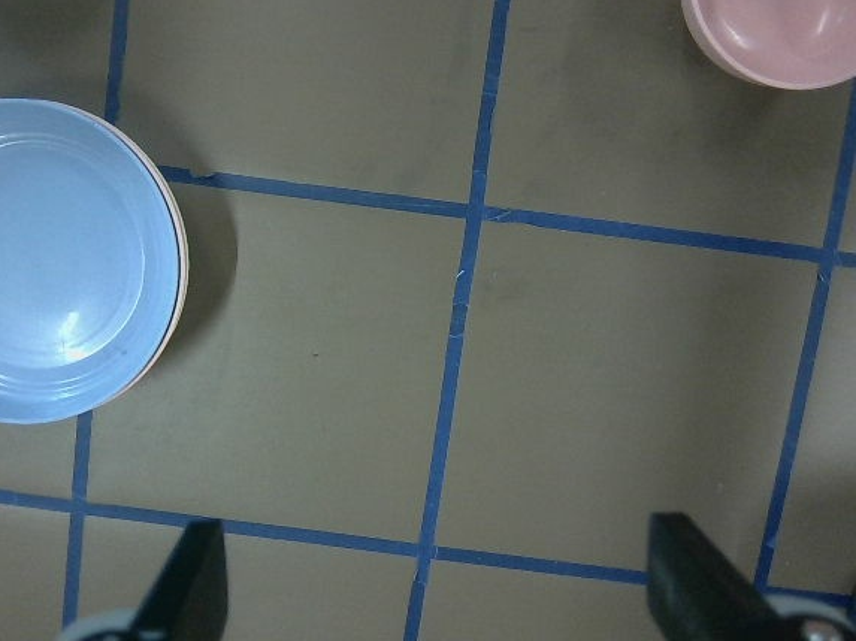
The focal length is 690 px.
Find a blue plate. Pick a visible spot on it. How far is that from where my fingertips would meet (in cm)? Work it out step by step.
Where the fingertips would meet: at (432, 532), depth ≈ 16.0 cm
Blue plate: at (41, 281), depth ≈ 46.4 cm
Ahead = object depth - fingertip depth = 46.4 - 16.0 = 30.4 cm
Right of the fingertips ≈ -23.9 cm
Down from the fingertips ≈ -5.8 cm
Straight-line distance = sqrt(ahead^2 + right^2 + down^2) = sqrt(30.4^2 + (-23.9)^2 + (-5.8)^2) = 39.1 cm
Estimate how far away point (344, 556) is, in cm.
49.2
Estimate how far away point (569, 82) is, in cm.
45.4
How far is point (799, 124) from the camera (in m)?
0.454
